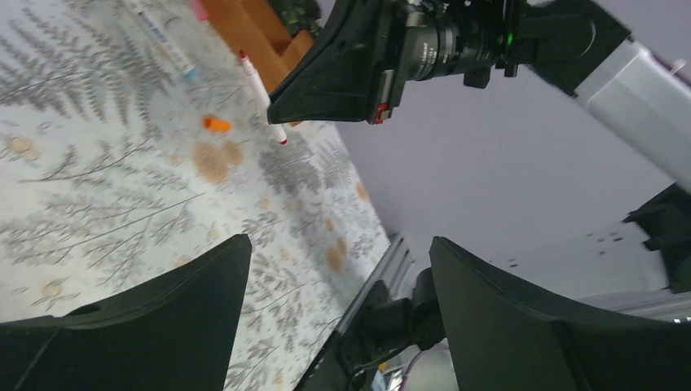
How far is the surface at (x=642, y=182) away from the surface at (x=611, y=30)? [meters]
Close to 0.499 meters.
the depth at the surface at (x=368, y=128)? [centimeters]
Its depth is about 74.2 centimeters.
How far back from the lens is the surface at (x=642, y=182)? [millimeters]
Looks like 617 millimeters.
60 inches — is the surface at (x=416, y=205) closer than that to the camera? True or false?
True
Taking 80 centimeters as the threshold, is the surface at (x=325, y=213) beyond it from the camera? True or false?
False
